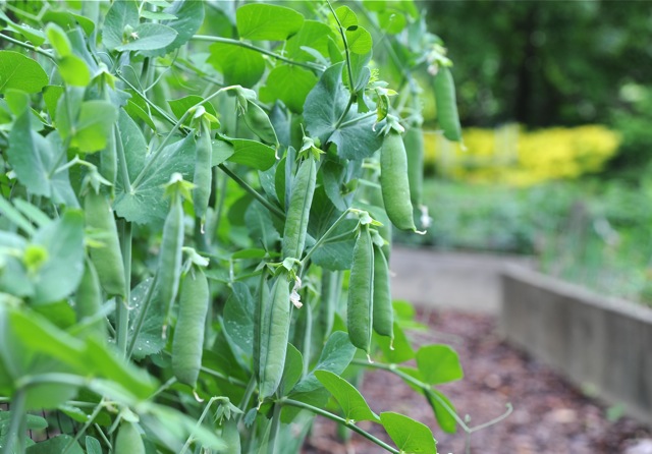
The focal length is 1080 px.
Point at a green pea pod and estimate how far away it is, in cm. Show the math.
Pixel: (274, 337)
Opposite edges: (261, 401), (282, 271)
Span in the image = √((282 − 261)² + (401 − 271)²) = 132 px
Physical span ≈ 7.6 cm
Depth = focal length × physical span / span in the image = 1080 × 7.6 / 132 = 62.2 cm
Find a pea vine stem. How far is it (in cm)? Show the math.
Pixel: (256, 50)
Opposite edges: (195, 35), (323, 69)
Span in the image = √((323 − 195)² + (69 − 35)²) = 132 px
Physical span ≈ 8.8 cm
Depth = focal length × physical span / span in the image = 1080 × 8.8 / 132 = 72.0 cm
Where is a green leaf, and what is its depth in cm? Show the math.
Pixel: (330, 114)
Opposite edges: (317, 83), (364, 157)
Span in the image = √((364 − 317)² + (157 − 83)²) = 88 px
Physical span ≈ 5.5 cm
Depth = focal length × physical span / span in the image = 1080 × 5.5 / 88 = 67.5 cm
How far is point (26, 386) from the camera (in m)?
0.487
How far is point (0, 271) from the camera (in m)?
0.489
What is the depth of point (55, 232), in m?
0.507
